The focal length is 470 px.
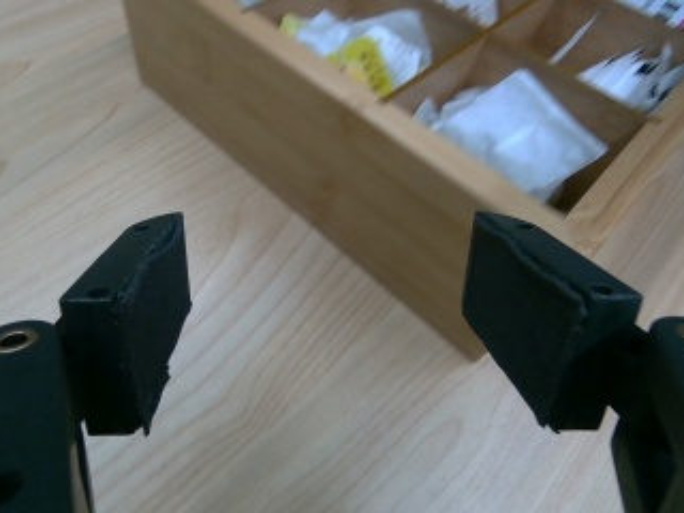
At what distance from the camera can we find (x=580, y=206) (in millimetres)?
145

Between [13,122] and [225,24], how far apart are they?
0.443ft

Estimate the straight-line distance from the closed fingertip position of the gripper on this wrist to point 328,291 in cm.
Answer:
9.4

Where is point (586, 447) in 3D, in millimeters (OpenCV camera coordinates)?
(92, 72, 184)

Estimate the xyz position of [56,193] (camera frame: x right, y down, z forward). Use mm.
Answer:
(-133, -30, 204)

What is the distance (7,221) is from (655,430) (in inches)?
9.13

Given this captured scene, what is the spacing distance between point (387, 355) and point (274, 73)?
0.118m

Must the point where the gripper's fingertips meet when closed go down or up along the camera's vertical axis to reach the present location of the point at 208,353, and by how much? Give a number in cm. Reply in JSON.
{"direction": "down", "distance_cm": 4.2}

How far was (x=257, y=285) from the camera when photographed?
0.195m

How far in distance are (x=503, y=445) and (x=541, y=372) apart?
12.2cm

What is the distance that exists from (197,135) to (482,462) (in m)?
0.197

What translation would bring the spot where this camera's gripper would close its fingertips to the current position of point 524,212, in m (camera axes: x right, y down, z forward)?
(0.059, -0.008, 0.033)

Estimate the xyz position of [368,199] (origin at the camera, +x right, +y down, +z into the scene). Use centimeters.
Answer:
(1.0, -2.1, 17.7)

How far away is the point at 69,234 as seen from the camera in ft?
0.636

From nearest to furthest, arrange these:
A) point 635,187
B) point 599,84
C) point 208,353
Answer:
1. point 635,187
2. point 208,353
3. point 599,84

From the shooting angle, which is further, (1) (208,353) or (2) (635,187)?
(1) (208,353)

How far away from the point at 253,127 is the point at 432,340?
0.120 meters

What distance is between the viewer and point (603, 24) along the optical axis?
0.746 feet

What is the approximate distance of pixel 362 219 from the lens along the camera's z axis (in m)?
0.187

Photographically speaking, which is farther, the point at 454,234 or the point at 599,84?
the point at 599,84

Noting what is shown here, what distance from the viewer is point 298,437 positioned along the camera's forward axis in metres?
0.166

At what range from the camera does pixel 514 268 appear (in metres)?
0.080

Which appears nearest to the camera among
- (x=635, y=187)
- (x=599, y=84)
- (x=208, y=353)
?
(x=635, y=187)

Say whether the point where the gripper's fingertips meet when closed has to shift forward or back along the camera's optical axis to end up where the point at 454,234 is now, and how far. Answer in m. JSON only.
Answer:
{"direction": "forward", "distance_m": 0.050}

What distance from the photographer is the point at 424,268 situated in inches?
7.03

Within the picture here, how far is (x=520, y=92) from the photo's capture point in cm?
16.9
